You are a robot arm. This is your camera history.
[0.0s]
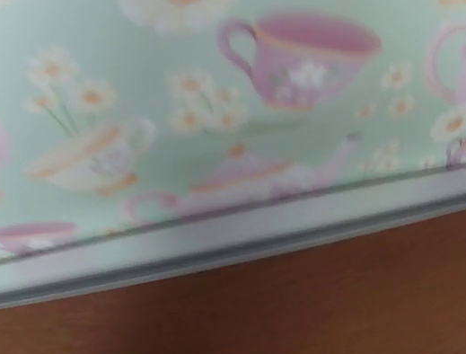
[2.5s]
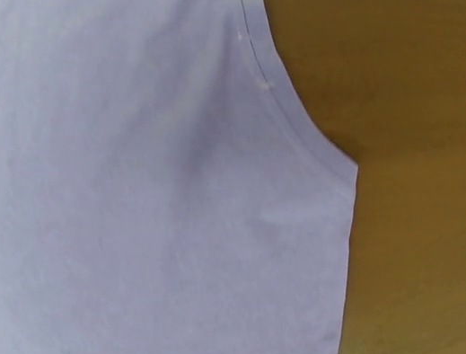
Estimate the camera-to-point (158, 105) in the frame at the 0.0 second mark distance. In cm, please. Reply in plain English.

14.7 cm.

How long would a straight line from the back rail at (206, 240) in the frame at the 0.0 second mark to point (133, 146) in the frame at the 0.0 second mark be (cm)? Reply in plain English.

About 7.8 cm apart.

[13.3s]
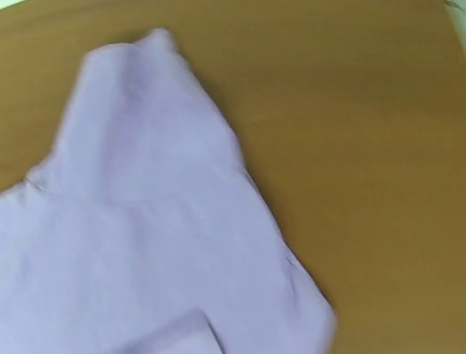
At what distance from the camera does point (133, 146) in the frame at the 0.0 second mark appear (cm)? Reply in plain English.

The depth is 16.5 cm.

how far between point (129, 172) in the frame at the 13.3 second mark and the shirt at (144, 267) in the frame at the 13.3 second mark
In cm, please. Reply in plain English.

I'd say 7.0 cm.

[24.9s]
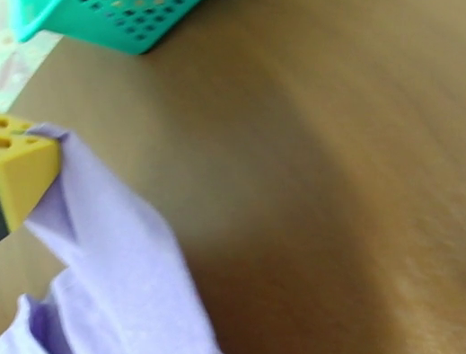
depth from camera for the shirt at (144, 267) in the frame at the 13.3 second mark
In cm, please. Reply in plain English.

Somewhere near 26.0 cm.

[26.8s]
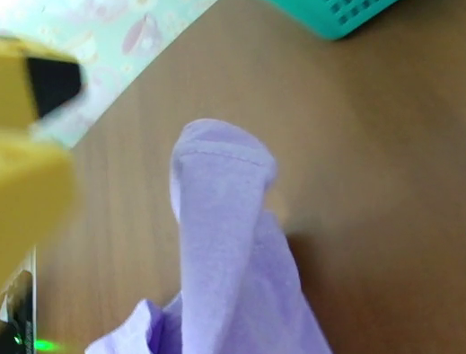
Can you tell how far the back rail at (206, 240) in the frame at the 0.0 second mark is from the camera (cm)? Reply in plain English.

Looks like 21.6 cm.

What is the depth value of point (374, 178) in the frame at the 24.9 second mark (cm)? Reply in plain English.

Approximately 17.7 cm.

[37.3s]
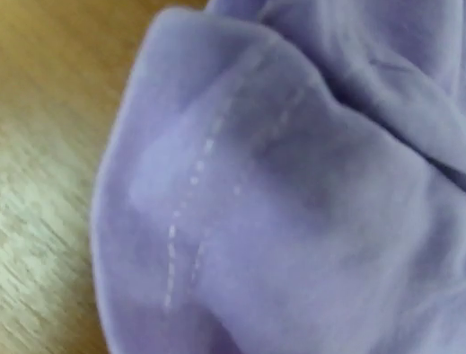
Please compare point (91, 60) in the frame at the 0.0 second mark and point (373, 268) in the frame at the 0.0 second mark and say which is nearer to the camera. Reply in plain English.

Point (91, 60) in the frame at the 0.0 second mark is closer.

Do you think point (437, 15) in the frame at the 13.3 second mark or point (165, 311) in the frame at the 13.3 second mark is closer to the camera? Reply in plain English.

point (165, 311) in the frame at the 13.3 second mark

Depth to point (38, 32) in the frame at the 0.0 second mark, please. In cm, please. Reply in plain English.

Roughly 10.2 cm from the viewpoint.

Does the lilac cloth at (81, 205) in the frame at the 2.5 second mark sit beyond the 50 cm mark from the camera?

no

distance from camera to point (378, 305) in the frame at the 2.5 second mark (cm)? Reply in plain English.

Looks like 20.6 cm.

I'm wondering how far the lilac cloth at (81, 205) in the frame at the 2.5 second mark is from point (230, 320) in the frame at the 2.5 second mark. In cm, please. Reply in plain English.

The distance is about 11.1 cm.

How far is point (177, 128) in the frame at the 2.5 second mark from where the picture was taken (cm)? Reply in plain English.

It's 21.7 cm away.

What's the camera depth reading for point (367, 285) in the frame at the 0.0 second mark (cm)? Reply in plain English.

19.8 cm.

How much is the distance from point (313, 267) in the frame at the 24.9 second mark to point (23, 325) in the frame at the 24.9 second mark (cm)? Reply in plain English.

Around 24.0 cm, point to point.

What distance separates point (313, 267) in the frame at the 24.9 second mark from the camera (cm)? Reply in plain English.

Roughly 17.8 cm from the viewpoint.

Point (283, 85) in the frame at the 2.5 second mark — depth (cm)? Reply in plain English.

21.9 cm.

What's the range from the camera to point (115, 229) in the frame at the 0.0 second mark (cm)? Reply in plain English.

21.9 cm from the camera.

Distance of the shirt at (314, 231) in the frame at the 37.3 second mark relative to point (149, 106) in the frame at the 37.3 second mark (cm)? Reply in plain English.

4.4 cm or so.

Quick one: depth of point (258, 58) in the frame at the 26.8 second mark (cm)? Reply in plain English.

29.4 cm or so.

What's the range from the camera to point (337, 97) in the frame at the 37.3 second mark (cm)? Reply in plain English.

Point (337, 97) in the frame at the 37.3 second mark sits about 8.3 cm away.

